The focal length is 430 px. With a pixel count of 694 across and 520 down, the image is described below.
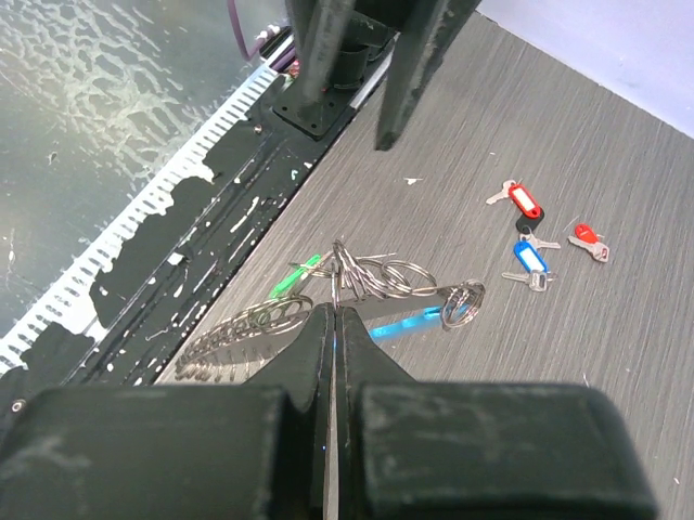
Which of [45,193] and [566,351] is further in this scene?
[566,351]

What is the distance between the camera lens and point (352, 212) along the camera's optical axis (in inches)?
18.58

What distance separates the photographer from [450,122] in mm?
542

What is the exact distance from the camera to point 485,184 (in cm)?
51.7

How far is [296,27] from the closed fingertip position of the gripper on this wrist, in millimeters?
118

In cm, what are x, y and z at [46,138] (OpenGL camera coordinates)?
(-30.6, 13.2, -43.7)

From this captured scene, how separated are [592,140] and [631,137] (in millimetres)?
67

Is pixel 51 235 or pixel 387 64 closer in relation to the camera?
pixel 51 235

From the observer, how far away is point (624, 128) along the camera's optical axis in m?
0.595

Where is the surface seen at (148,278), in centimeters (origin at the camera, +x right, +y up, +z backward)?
(-18.5, -1.4, -40.6)

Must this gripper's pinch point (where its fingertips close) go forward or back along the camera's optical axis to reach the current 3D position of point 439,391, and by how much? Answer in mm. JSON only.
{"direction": "back", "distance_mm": 115}

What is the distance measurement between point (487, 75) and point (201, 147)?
0.399 m

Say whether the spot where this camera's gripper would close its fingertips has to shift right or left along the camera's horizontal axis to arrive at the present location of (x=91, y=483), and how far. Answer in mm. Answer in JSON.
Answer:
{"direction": "left", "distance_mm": 16}

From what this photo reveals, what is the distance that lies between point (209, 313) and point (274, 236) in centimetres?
10.3

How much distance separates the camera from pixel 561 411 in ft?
0.110

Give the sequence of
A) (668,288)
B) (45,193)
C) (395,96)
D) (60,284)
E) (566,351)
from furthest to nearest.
1. (668,288)
2. (566,351)
3. (45,193)
4. (60,284)
5. (395,96)

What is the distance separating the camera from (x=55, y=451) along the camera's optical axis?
0.104 ft

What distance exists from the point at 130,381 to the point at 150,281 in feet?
0.309

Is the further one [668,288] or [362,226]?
[668,288]

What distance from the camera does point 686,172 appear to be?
0.585 metres

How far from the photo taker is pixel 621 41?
614 mm

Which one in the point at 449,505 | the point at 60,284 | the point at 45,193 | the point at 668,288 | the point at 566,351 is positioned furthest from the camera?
the point at 668,288

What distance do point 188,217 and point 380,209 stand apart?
206 millimetres

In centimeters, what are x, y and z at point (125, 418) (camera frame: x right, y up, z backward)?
(-1.7, -1.2, -3.3)

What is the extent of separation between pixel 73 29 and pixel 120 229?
10.39 inches

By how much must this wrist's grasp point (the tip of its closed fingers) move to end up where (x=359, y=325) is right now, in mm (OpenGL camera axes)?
(7, 0, 27)

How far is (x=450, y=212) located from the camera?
494 mm
